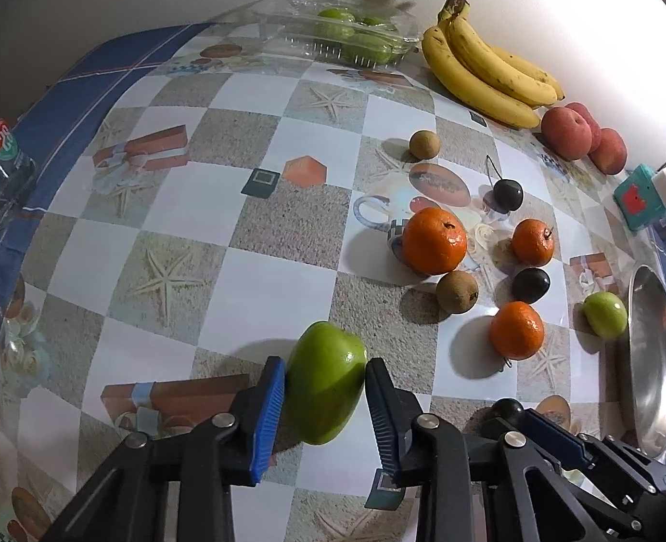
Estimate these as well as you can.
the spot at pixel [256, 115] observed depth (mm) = 215
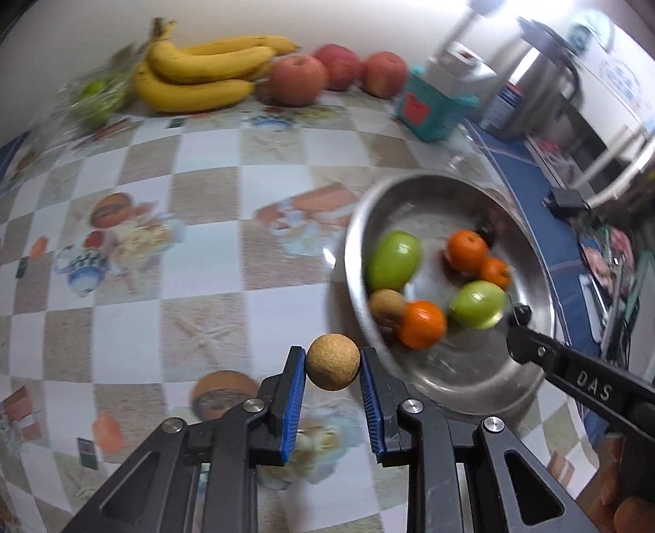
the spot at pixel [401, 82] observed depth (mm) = 327
